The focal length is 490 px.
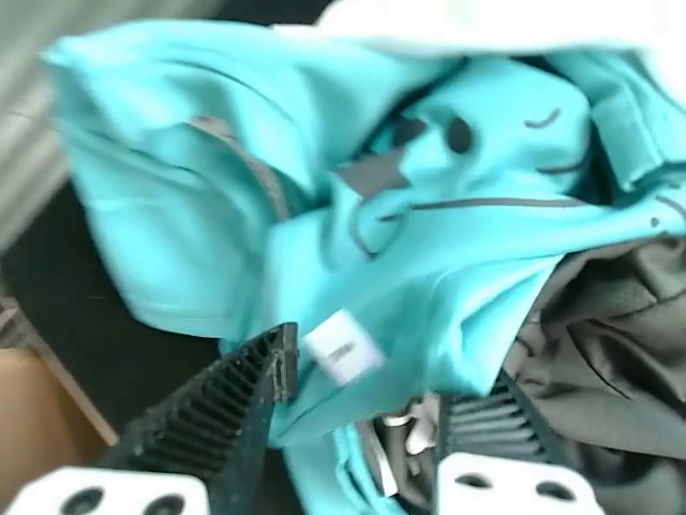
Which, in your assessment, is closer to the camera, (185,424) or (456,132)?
(185,424)

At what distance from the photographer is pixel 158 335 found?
0.235m

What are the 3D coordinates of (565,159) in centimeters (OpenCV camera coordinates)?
(6.4, -2.5, 13.4)

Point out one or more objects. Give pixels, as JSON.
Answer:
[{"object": "turquoise shirt", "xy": [322, 182]}]

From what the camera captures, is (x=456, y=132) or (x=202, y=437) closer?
(x=202, y=437)

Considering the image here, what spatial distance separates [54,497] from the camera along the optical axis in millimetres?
67

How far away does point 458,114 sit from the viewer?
13.7 centimetres

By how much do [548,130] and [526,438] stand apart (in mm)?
84

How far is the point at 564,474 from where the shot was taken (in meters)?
0.075

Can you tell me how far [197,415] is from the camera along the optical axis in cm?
9.1

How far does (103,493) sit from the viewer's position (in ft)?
0.227

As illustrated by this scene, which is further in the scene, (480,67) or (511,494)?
(480,67)

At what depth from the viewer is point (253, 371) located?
11.0 cm

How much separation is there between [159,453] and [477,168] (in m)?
0.103

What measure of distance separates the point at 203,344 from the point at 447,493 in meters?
0.175

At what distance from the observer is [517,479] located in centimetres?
7.4

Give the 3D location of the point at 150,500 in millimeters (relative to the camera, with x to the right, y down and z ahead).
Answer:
(-25, 35, 68)
